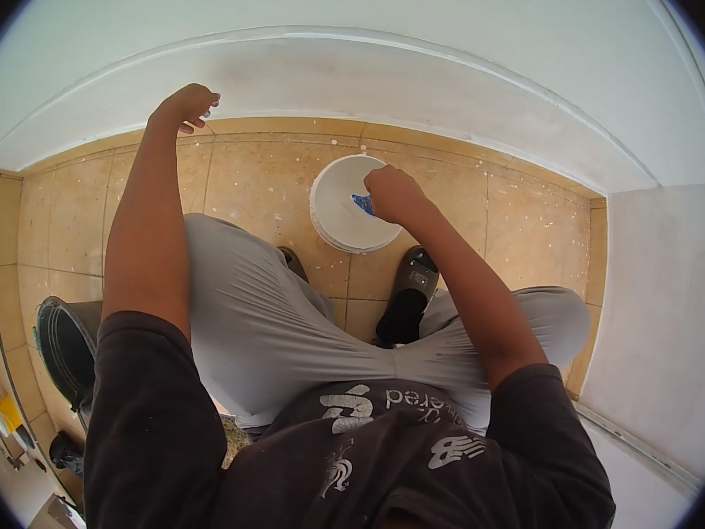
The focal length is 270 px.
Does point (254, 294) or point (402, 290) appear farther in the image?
point (402, 290)

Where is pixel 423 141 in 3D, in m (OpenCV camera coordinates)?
(0.186, -0.325, 0.646)

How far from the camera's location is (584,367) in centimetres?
75.1

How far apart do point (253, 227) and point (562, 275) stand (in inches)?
41.14

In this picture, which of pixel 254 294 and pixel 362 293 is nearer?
pixel 254 294

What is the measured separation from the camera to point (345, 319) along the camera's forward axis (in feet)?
2.278

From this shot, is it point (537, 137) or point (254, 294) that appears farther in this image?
point (537, 137)

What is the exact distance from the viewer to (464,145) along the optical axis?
0.671 m

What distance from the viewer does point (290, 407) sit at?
31.3 centimetres

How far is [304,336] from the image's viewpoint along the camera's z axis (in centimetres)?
31.6

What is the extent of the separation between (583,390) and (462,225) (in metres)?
0.911

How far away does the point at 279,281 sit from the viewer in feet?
1.074

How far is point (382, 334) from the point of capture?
0.672 m

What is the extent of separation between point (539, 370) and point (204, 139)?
0.860 metres

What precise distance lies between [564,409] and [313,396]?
11.62 inches

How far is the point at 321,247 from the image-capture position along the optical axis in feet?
2.201

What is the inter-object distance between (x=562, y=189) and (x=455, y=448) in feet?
3.263

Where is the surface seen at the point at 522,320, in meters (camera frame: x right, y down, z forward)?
(0.212, 0.068, 0.285)

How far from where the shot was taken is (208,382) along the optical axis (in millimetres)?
276

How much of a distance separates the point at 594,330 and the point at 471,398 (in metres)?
0.877

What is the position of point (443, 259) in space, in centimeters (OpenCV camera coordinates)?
(11.4, -0.7, 33.0)
